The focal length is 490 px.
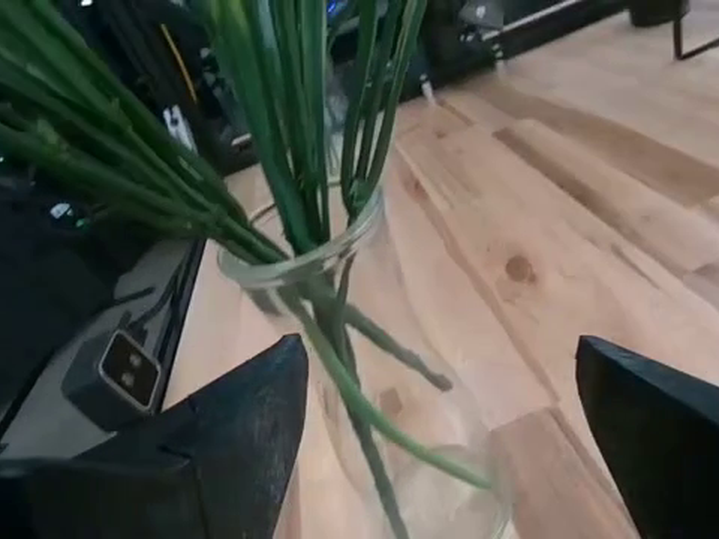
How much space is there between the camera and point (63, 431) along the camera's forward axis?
5.846 feet

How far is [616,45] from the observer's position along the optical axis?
1.797ft

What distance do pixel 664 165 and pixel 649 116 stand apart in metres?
0.089

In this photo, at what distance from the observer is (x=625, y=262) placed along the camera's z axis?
26.6 cm

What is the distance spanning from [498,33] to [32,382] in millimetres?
2306

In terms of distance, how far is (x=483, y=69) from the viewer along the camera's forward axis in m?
0.658

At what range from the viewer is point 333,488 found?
227 mm

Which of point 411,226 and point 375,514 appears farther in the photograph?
point 411,226

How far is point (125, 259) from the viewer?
279.9cm

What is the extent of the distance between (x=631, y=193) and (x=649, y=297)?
105 mm

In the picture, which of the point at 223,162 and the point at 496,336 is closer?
the point at 496,336

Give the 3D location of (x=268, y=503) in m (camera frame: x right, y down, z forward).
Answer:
(-0.015, 0.040, 0.084)

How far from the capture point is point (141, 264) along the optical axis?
111.47 inches

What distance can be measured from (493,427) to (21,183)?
2.239 ft

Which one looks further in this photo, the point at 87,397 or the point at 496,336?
the point at 87,397

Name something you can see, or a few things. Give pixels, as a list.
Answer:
- clear glass vase (364,285)

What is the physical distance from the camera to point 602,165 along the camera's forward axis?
0.357m

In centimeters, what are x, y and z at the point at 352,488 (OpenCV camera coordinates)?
(-0.3, 10.1, 22.3)
